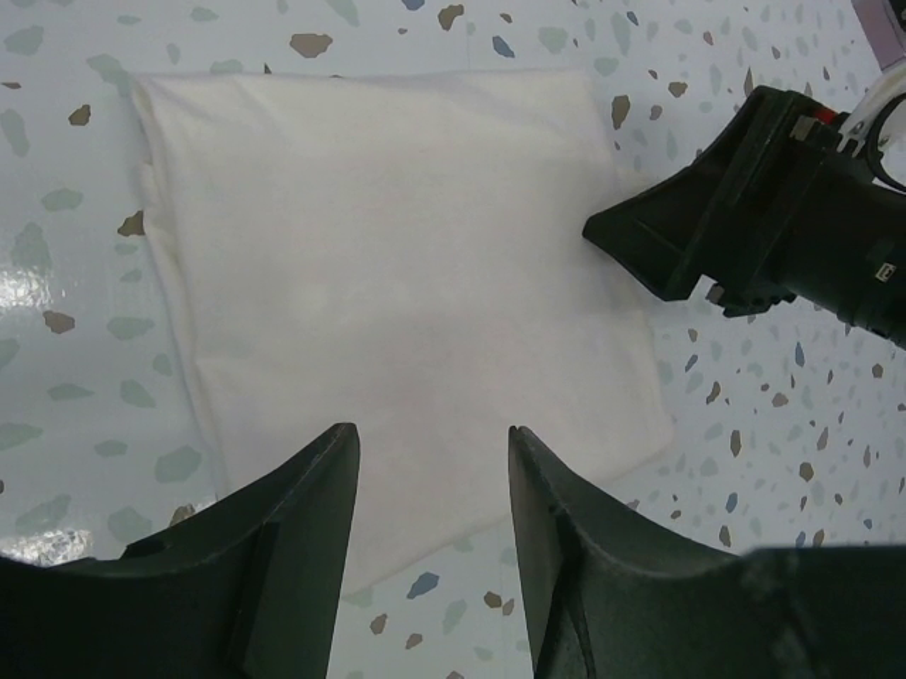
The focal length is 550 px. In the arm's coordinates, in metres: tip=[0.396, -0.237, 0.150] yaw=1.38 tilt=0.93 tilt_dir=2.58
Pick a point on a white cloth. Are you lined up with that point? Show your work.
White cloth: at (373, 255)
Spot straight below the gripper: (319, 394)
Error right in the picture ≈ 0.027 m
Error up in the picture ≈ 0.070 m
Picture right, in the arm's axes = (cos(yaw), sin(yaw)) = (cos(1.38), sin(1.38)) = (0.190, 0.982)
Picture up, in the arm's axes = (-sin(yaw), cos(yaw)) = (-0.982, 0.190)
Move = error right * picture right + error up * picture up = 0.027 * (0.190, 0.982) + 0.070 * (-0.982, 0.190) = (-0.064, 0.040) m
Target = tip + move = (0.396, -0.237) + (-0.064, 0.040) = (0.332, -0.197) m
Distance to move = sqrt((-0.064)^2 + 0.040^2) = 0.075 m
Lined up (within 0.02 m)? 0.075 >= 0.02, so no
